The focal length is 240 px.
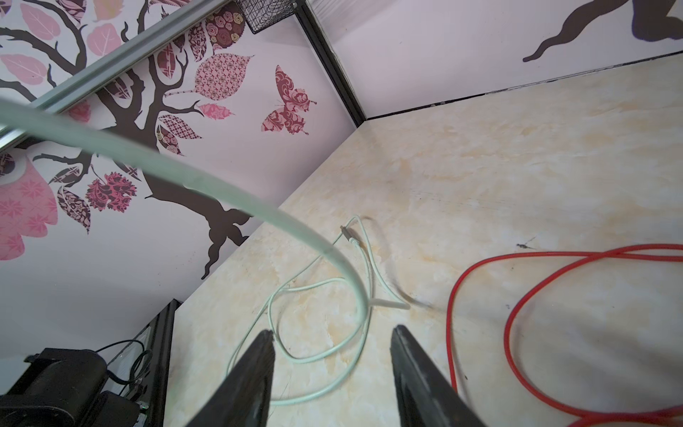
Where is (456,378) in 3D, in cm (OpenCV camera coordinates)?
(9.4, 12.4, 18.0)

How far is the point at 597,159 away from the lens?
0.236 meters

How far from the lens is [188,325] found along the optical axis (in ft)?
1.556

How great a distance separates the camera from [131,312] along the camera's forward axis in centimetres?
58.6

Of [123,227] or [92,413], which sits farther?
[123,227]

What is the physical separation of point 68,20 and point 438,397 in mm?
773

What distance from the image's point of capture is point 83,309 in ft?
1.770

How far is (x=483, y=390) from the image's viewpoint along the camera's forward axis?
16.7 centimetres

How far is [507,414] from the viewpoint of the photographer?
15.3 centimetres

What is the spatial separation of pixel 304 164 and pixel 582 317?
66.4cm

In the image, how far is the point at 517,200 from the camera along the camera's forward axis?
0.255m

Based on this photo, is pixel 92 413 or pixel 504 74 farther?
pixel 504 74

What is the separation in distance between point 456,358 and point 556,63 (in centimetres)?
45.5

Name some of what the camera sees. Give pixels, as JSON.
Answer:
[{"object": "orange-red cable", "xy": [449, 321]}]

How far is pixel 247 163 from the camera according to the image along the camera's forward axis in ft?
2.187

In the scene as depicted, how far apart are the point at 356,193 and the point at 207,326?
354 mm

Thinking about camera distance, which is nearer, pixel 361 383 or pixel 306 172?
pixel 361 383

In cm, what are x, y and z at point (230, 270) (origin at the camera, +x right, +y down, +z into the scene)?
(-22.9, 14.4, 54.4)
